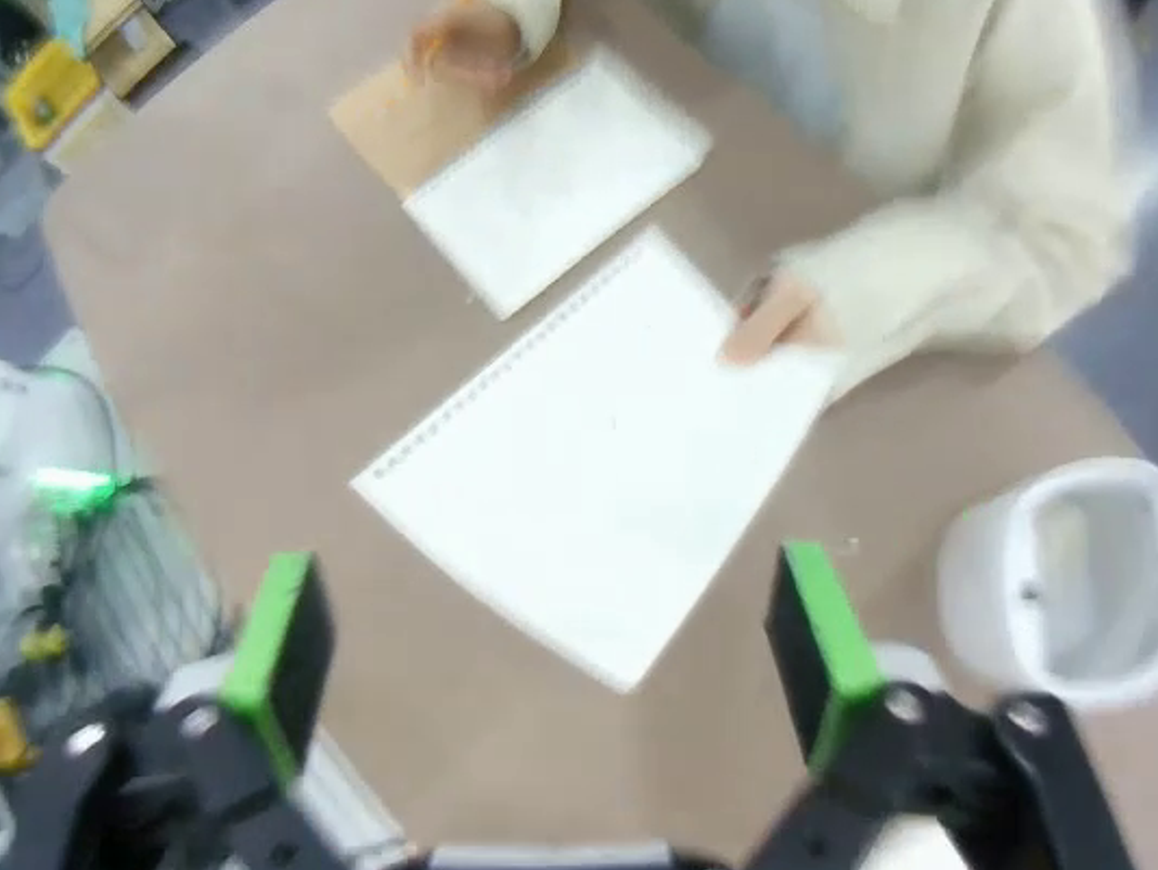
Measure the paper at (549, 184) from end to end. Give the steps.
True size: about 21.4 cm
Edges: (452, 262), (660, 97)
Size in pixels = sqrt((660 - 452)^2 + (262 - 97)^2) = 265 px
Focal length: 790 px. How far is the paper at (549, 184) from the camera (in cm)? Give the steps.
Distance = focal length * true size / size in pixels = 790 * 21.4 / 265 = 63.8 cm
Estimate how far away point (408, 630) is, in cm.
52.2
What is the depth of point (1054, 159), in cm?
44.4
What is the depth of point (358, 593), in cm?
53.3
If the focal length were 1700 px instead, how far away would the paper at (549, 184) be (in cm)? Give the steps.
Distance = focal length * true size / size in pixels = 1700 * 21.4 / 265 = 137.3 cm
